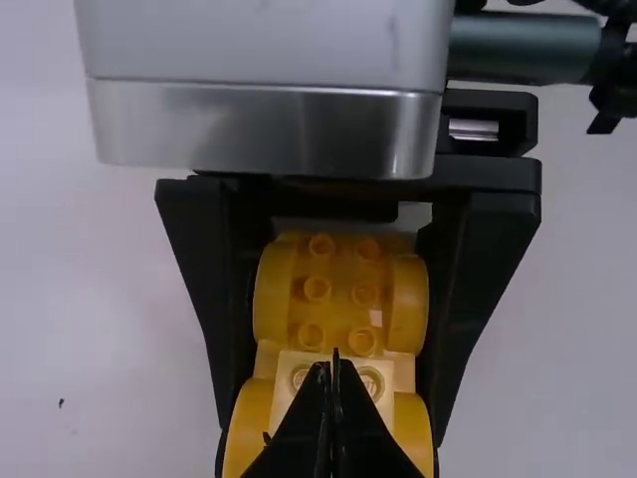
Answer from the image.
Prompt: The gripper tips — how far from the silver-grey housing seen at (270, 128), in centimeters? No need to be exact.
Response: Approximately 7 cm.

